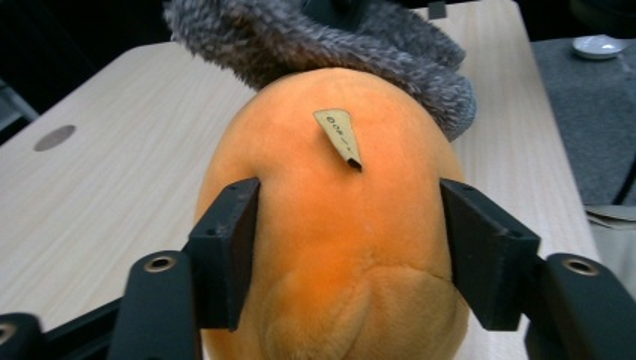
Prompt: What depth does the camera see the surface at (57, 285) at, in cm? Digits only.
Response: 22.9

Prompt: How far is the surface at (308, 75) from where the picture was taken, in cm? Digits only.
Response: 9.9

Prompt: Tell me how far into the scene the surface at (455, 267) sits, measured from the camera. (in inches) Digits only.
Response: 3.3

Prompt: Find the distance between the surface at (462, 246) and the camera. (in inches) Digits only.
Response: 3.1

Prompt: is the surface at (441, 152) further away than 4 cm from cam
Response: Yes.

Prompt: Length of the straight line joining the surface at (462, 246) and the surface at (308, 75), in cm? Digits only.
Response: 6.4

